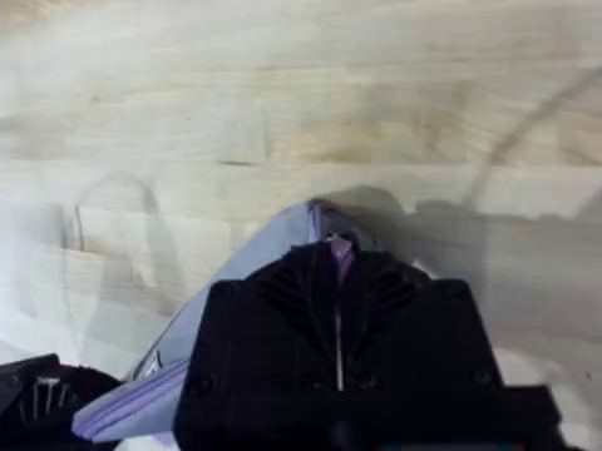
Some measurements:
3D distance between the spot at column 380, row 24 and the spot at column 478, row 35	2.3 inches.
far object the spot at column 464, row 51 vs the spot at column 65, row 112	The spot at column 65, row 112.
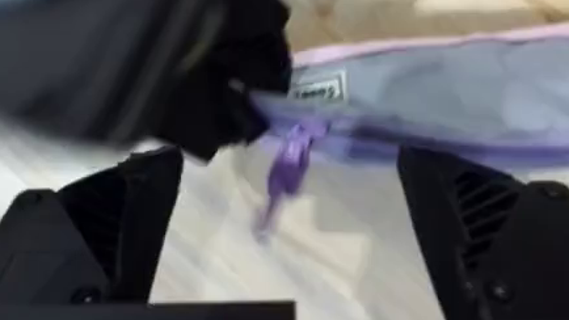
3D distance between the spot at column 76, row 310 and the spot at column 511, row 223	4.2 inches.
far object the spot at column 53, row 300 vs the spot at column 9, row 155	The spot at column 9, row 155.
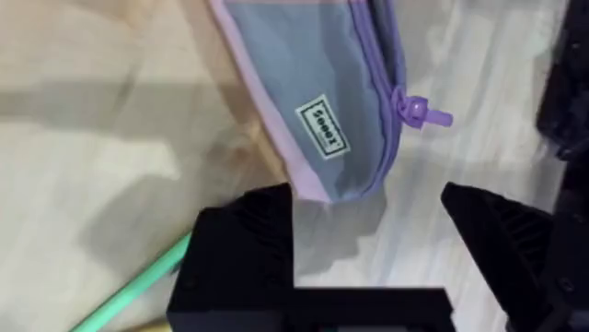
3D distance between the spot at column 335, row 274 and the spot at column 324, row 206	2.3 inches.
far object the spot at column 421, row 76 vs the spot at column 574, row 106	The spot at column 574, row 106.
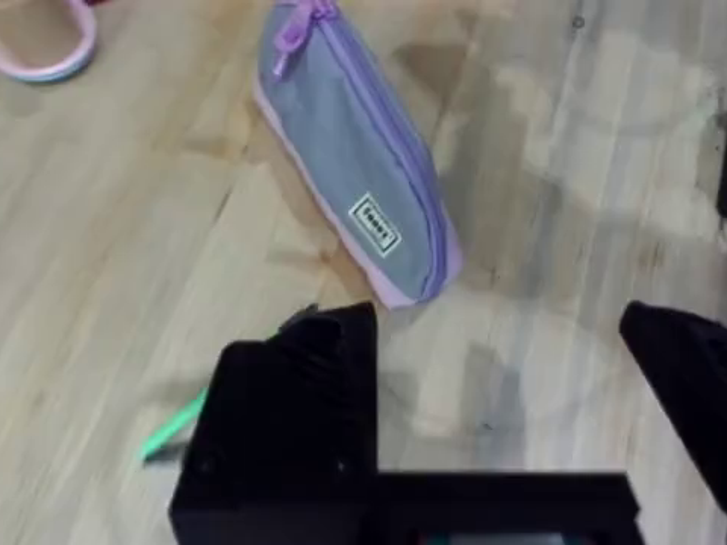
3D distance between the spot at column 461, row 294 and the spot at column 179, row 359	8.1 inches.
